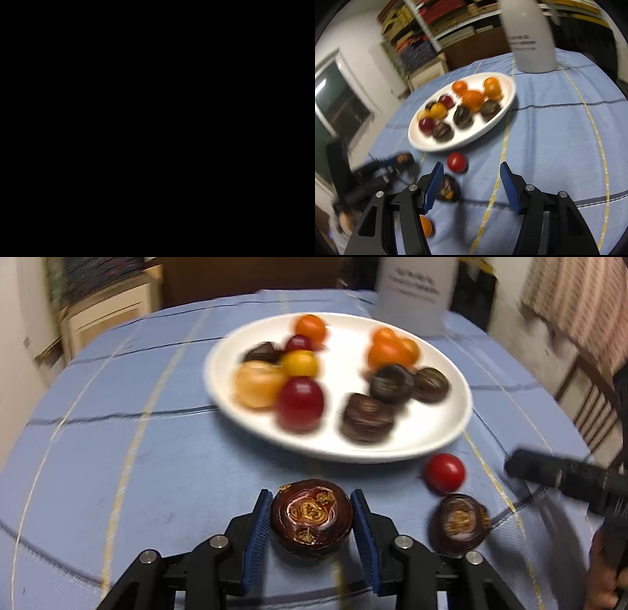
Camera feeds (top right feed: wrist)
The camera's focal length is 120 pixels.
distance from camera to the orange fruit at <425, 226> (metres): 0.11
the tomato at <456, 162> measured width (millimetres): 29
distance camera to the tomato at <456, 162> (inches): 6
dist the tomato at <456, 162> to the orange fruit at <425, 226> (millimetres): 101
